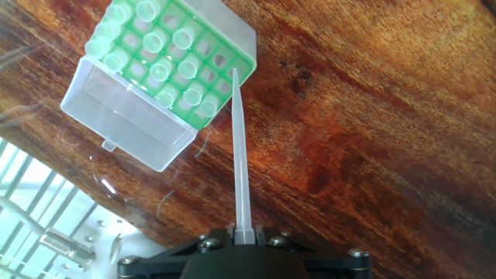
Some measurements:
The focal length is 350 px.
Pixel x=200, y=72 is 13.5 cm above the table.
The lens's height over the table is 41.4 cm.
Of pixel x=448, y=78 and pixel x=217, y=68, pixel x=448, y=78 is lower.
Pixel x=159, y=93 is 14.6 cm above the table.
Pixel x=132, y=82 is 13.5 cm above the table.
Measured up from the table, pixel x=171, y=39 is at 13.5 cm.
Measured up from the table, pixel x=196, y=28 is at 13.1 cm.
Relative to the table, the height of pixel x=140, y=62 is 13.5 cm.
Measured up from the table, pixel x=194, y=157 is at 0.0 cm.
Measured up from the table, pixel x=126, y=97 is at 6.4 cm.
